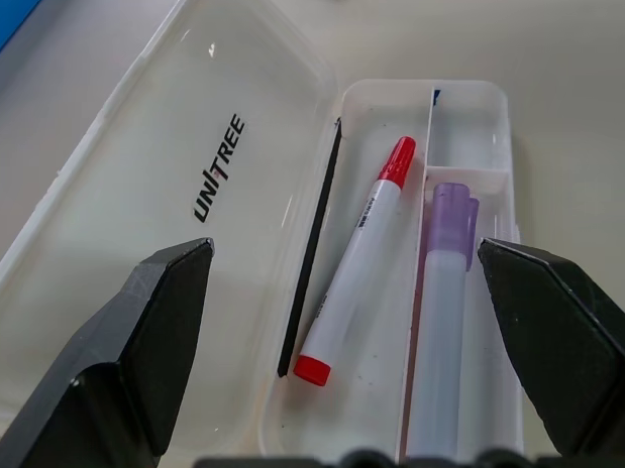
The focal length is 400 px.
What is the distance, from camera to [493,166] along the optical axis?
194mm

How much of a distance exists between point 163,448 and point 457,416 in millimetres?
102

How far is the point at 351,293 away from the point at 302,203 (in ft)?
0.165

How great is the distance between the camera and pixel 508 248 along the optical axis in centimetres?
9.2

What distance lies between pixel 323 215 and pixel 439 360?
0.083 metres

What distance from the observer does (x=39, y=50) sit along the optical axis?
13.40 inches

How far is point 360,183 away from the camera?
0.661 ft

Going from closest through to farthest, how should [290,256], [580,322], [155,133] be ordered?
[580,322] < [155,133] < [290,256]

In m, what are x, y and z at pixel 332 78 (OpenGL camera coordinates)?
(0.012, 0.091, -0.233)

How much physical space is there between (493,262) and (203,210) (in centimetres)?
10.3

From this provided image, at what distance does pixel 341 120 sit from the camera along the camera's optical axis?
0.719 feet

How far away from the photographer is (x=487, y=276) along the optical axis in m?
0.103

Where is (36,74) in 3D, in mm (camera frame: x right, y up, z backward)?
(-225, 131, -321)

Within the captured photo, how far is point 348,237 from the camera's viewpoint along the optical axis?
0.185m

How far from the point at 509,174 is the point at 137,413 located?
171mm

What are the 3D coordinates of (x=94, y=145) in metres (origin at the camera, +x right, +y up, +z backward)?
(-0.070, 0.029, -0.128)

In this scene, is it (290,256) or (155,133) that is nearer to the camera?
(155,133)

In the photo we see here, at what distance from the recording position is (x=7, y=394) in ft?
0.320

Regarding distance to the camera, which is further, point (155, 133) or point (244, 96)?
point (244, 96)

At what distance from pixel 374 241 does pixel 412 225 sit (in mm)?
23

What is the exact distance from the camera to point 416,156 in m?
0.204

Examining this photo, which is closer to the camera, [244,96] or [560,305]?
[560,305]

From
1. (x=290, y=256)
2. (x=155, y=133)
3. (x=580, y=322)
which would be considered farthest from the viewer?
(x=290, y=256)
